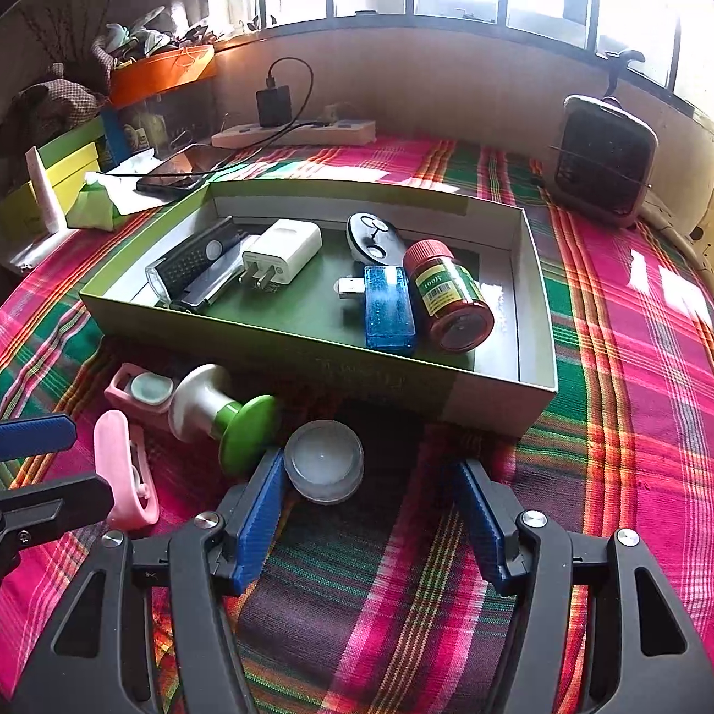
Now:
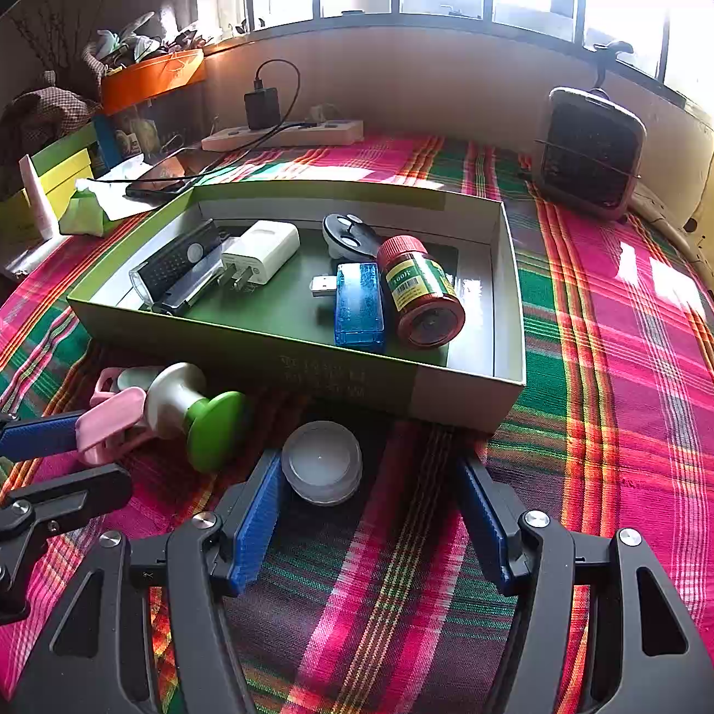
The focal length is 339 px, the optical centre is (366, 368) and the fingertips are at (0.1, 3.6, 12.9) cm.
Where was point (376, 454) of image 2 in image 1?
[410, 457]
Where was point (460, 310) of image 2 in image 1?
[490, 316]
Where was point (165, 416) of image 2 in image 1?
[191, 418]
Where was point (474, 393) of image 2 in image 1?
[508, 398]
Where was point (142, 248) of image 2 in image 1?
[157, 244]
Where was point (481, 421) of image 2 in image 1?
[513, 426]
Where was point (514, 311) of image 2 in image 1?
[541, 318]
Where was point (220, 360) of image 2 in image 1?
[243, 360]
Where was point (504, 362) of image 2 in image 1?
[531, 368]
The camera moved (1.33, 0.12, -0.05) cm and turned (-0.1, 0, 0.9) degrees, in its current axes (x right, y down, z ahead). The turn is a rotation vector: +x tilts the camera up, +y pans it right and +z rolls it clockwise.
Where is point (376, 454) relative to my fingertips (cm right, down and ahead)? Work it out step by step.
Same point in image 1: (410, 457)
Lens distortion: small
Without the rotation = (410, 457) rotated by (0.1, 0, -0.9) degrees = (411, 456)
Disparity in x = 411 − 376 = 35 px
Pixels from centre = 411 − 366 = 45 px
Depth = (focal length × move right − pixels from centre × move ahead) / disparity = (339 × 1.33 − 45 × (-0.05)) / 35 = (450.87 − (-2.25)) / 35 = 453.12 / 35 = 12.9 cm
Right of the camera = (x − centre x) × depth / focal length = (376 − 366) × 12.9 / 339 = 0.4 cm
Down from the camera = (y − centre y) × depth / focal length = (454 − 368) × 12.9 / 339 = 3.3 cm
Offset = (right, down, depth) − fingertips = (0.4, 3.3, 12.9) − (0.1, 3.6, 12.9) = (0.3, -0.3, 0.0) cm
Would the fingertips close on that exact spot? yes
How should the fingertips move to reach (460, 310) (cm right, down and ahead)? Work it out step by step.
Same point in image 1: (490, 316)
Lens distortion: too large to triangulate
Depth ≈ 14.0 cm
Right of the camera ≈ 4.0 cm
Down from the camera ≈ -2.5 cm
Offset = (right, down, depth) − fingertips = (4.0, -2.5, 14.0) − (0.1, 3.6, 12.9) = (3.9, -6.1, 1.1) cm
Would the fingertips close on that exact spot? no
